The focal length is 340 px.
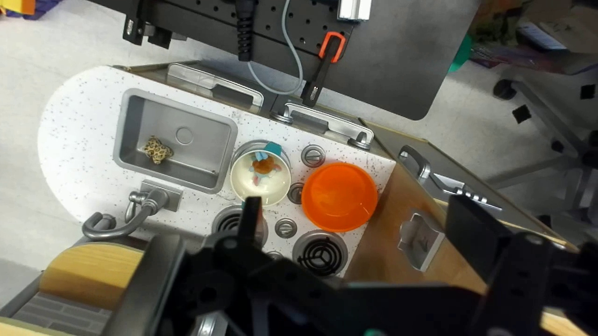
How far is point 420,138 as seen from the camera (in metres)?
1.263

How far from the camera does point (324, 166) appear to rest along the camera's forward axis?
0.703 meters

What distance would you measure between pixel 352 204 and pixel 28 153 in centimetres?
137.7

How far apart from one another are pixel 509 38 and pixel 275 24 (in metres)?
0.714

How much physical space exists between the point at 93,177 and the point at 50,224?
3.132ft

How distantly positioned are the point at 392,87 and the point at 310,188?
12.06 inches

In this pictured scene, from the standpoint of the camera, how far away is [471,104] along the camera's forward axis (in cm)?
126.2

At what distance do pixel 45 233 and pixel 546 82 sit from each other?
6.907 ft

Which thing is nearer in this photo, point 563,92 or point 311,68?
point 311,68

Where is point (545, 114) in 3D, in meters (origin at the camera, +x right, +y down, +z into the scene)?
(0.830, -0.181, 1.148)

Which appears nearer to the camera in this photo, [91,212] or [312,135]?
[312,135]

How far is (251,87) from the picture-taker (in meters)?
0.848

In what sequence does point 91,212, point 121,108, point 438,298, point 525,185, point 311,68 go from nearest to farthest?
point 438,298 < point 311,68 < point 121,108 < point 91,212 < point 525,185

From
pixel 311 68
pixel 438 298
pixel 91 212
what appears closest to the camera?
pixel 438 298

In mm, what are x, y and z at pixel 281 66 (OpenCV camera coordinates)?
(-23, -147, 496)

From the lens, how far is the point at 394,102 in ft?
1.683

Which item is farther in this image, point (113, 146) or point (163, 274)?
point (113, 146)

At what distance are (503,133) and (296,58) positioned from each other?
3.741 feet

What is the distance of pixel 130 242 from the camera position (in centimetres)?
81.4

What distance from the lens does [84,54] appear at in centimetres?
125.5

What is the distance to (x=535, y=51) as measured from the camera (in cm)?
89.0

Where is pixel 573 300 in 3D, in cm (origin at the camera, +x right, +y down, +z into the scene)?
(8.3, 4.0, 10.4)

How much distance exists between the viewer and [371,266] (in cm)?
71.1
